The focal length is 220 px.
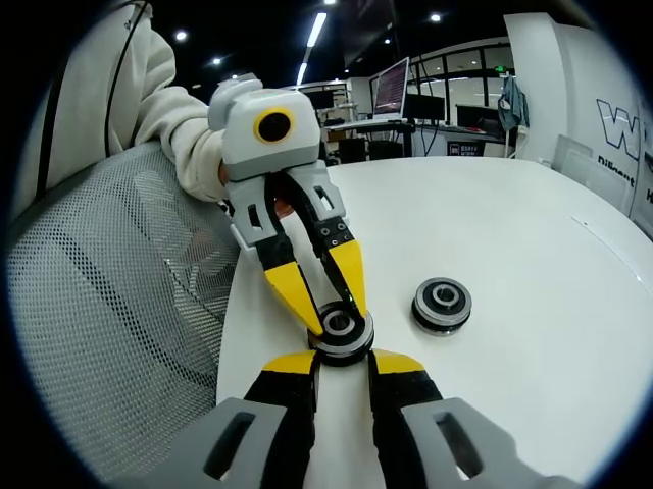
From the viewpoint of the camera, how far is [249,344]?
0.139 metres

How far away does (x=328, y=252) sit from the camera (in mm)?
134

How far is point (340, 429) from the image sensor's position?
87 millimetres

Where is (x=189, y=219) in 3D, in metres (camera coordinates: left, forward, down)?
(0.170, 0.207, -0.036)

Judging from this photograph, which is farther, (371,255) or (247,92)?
(371,255)

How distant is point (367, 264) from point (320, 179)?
0.290 ft

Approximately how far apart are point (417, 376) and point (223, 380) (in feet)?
0.406

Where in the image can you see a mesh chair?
(103, 337)

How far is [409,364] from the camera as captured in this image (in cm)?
8.1

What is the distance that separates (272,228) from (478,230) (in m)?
0.232

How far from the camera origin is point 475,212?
263 mm

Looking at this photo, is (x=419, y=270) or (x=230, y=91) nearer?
(x=230, y=91)

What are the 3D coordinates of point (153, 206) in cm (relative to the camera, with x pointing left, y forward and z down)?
(19.0, 16.3, -4.6)

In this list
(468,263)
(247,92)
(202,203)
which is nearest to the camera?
(247,92)

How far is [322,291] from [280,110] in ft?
0.470

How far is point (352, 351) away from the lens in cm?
11.2

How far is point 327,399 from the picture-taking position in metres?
0.103

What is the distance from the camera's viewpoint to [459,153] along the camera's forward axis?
1.788 metres
